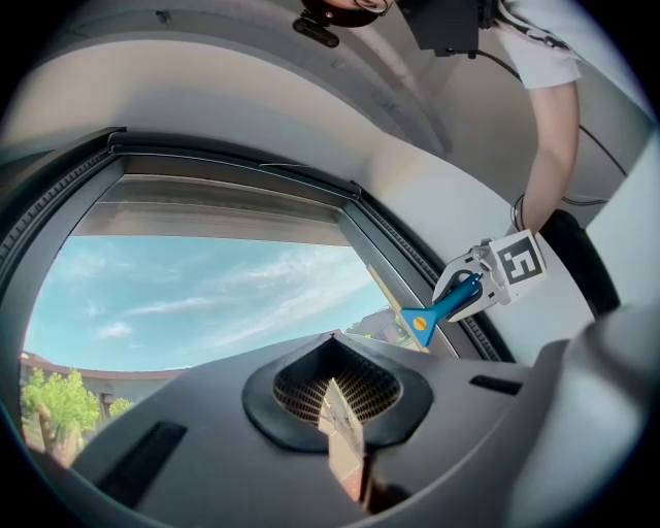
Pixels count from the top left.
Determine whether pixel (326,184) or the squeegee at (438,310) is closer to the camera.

the squeegee at (438,310)

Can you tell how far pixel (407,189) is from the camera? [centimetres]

48.1 cm

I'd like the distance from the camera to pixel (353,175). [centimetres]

63.4 cm

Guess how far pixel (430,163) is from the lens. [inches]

16.2 in

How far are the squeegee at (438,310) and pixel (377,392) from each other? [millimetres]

243 mm

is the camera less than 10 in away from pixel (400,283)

nope

